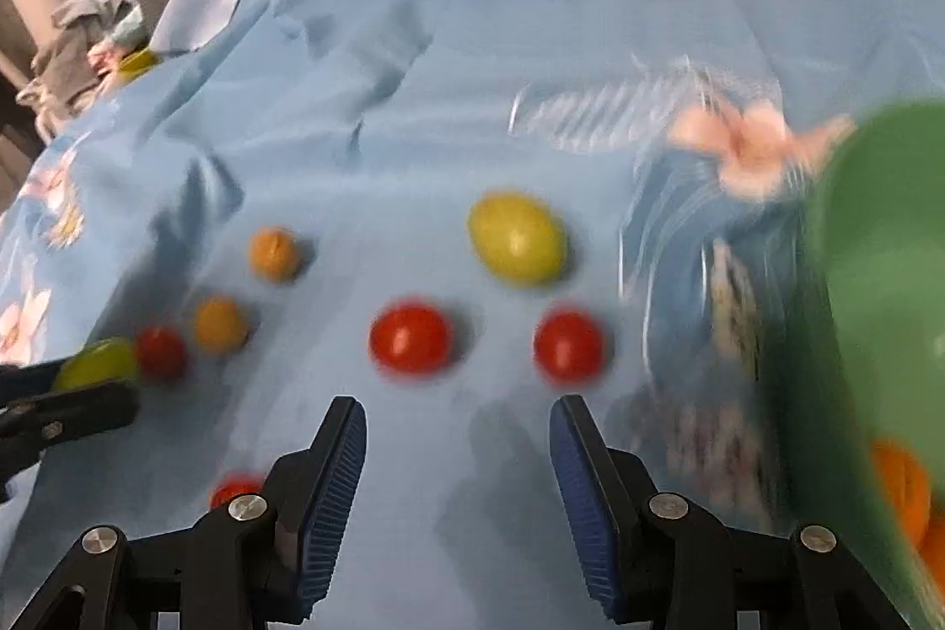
Side to side, the width of the yellow-green fruit seen at 518,239 is about 3.9 centimetres.
In camera coordinates, the yellow-green fruit seen at 518,239 has a depth of 20.1 centimetres.
